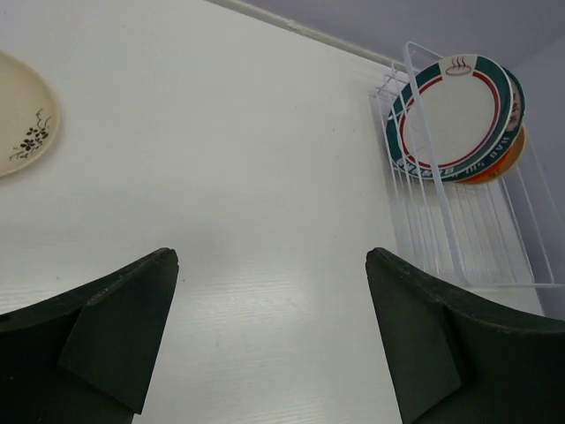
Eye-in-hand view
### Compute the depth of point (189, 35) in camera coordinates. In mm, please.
495 millimeters

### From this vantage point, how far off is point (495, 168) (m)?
0.569 meters

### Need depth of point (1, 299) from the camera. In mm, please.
293 millimeters

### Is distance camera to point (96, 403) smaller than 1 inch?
no

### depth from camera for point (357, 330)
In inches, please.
18.0 inches

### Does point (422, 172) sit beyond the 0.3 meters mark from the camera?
yes

